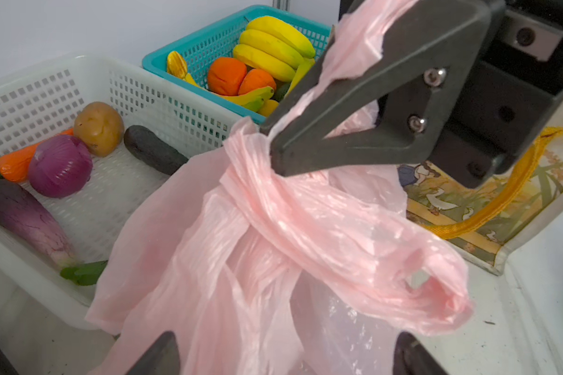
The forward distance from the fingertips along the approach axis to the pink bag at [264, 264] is 1 inch.
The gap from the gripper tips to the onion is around 15 inches.
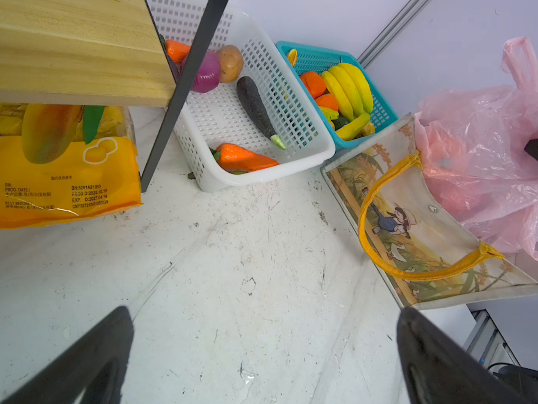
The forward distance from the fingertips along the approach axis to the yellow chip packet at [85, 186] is 7 inches.
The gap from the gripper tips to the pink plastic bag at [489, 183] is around 17 inches.
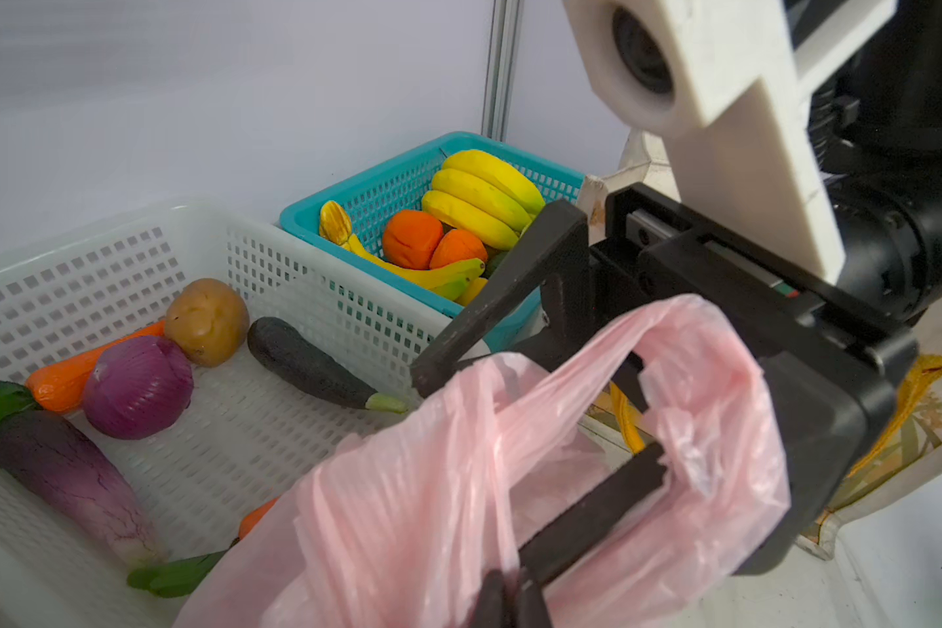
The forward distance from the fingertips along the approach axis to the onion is 8 inches.
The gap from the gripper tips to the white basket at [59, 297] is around 18 inches.
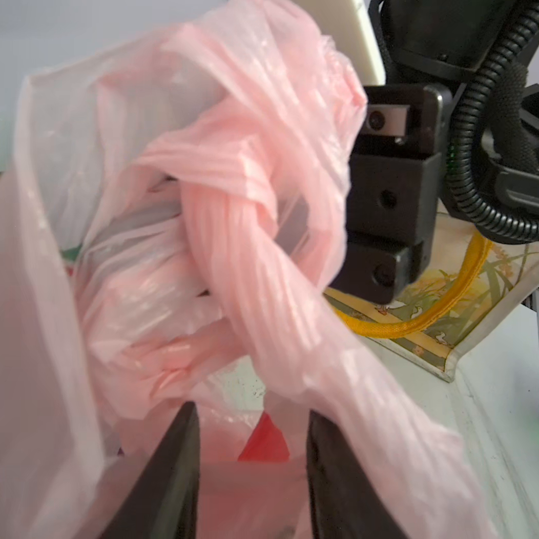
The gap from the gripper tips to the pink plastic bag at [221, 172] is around 3 inches.
